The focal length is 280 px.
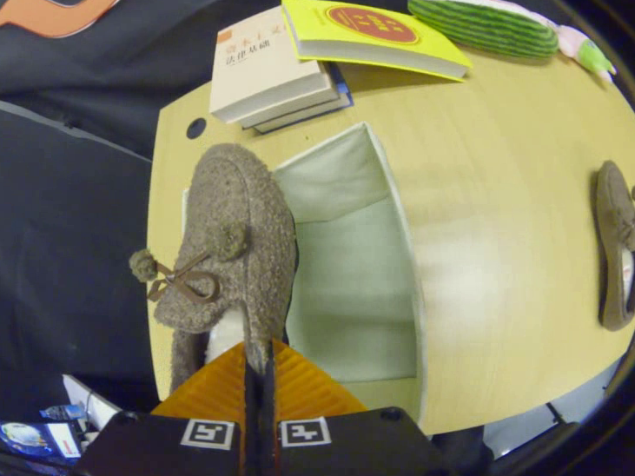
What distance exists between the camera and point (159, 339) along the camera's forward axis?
437 millimetres

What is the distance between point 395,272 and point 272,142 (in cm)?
30.6

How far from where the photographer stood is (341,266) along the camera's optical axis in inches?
13.60

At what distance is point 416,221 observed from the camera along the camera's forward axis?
333mm

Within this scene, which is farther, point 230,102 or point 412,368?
point 230,102

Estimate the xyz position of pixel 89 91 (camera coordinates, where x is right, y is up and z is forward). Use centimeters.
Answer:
(-55.9, 44.2, 43.5)

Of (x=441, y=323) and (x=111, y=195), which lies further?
(x=111, y=195)

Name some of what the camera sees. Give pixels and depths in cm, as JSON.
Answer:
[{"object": "open storage box", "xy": [356, 287], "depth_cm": 33.4}]

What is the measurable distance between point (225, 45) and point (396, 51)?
0.954 feet

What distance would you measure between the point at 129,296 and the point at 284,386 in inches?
38.85

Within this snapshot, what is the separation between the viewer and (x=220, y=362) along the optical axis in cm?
10.9

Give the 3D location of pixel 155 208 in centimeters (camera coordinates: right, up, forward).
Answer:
(-33.3, 6.9, 51.0)

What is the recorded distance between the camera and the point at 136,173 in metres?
0.804

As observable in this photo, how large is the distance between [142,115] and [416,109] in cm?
72.0

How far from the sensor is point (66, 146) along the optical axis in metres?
0.525

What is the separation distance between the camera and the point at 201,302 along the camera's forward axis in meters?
0.126

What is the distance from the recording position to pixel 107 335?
722mm

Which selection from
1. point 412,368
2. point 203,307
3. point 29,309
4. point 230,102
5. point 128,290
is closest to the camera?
point 203,307
